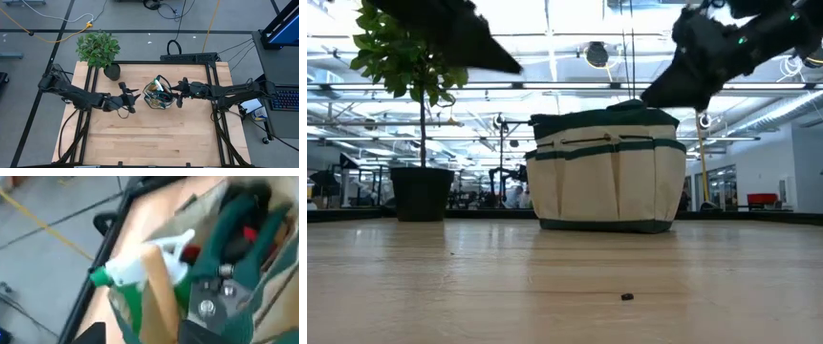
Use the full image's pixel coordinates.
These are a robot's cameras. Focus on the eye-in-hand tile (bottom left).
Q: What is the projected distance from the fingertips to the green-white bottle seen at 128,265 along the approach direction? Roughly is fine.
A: About 6 in
